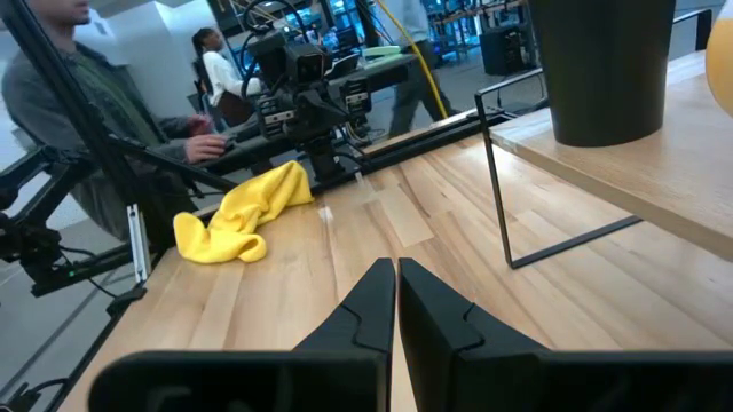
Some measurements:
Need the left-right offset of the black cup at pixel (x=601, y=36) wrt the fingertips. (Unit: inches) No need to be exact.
Right by 5 inches

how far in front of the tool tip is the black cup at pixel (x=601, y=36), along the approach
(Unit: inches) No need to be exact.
Around 5 inches

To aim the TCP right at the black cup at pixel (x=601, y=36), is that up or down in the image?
Up

